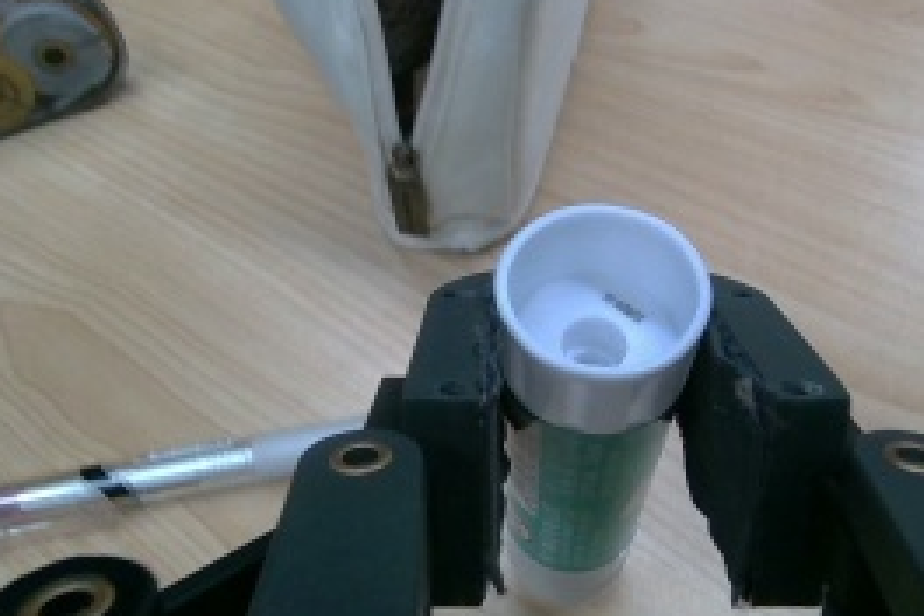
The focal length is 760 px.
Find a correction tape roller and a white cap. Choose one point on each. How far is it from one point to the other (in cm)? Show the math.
Correction tape roller: pixel (22, 64), depth: about 26.6 cm
White cap: pixel (600, 271), depth: about 10.3 cm
Gap in the image plane: about 20.3 cm
Depth gap = 26.6 - 10.3 = 16.3 cm
Straight-line distance = sqrt(gap in the image plane^2 + depth gap^2) = sqrt(20.3^2 + 16.3^2) = 26.0 cm
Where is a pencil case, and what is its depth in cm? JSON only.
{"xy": [453, 106], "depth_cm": 18.7}
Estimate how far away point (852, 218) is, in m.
0.233
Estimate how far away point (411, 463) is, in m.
0.069
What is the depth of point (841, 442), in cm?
7.4
